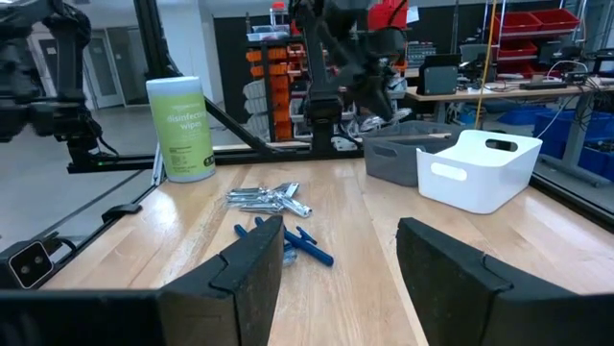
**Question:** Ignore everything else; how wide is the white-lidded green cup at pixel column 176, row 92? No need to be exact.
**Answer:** 4 inches

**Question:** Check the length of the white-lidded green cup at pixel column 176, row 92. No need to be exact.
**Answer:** 8 inches

